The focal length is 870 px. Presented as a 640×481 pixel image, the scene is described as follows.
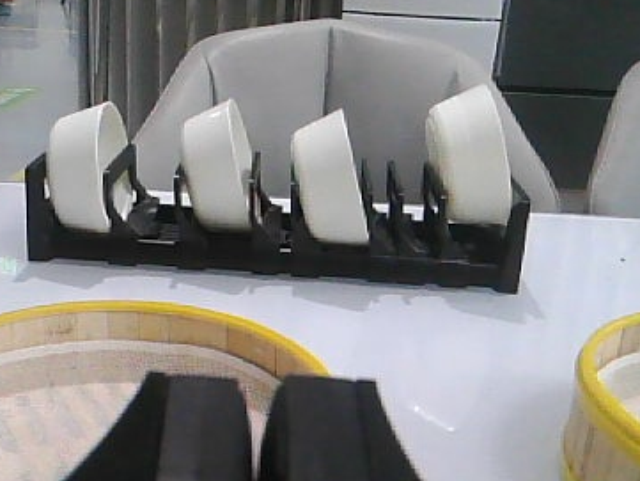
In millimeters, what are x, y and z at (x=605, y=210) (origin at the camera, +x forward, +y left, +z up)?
(982, -311, 33)

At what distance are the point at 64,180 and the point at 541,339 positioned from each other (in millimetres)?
381

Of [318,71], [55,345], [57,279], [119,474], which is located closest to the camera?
[119,474]

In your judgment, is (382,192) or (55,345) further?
(382,192)

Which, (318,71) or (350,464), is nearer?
(350,464)

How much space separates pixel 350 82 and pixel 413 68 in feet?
0.250

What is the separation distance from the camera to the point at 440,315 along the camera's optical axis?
0.662 meters

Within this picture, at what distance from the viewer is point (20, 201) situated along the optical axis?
84.6 centimetres

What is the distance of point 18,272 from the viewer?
676 mm

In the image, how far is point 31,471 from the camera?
1.294ft

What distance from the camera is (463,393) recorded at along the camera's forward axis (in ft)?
1.803

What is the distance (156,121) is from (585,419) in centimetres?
65.2

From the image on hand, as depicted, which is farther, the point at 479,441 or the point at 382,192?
the point at 382,192

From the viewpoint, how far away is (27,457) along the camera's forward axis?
1.325ft

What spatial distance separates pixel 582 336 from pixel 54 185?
418 millimetres

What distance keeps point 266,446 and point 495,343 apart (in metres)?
0.533

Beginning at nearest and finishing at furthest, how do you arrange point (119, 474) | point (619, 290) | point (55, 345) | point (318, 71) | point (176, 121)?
point (119, 474)
point (55, 345)
point (619, 290)
point (176, 121)
point (318, 71)

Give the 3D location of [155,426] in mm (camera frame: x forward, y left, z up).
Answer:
(100, 19, -22)

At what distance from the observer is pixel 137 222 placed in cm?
72.1

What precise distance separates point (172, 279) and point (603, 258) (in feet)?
1.289

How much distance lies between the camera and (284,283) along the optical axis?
69.4 centimetres

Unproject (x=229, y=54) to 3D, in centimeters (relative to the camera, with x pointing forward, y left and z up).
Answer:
(101.5, 10.6, 21.8)

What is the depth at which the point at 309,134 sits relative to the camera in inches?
27.52
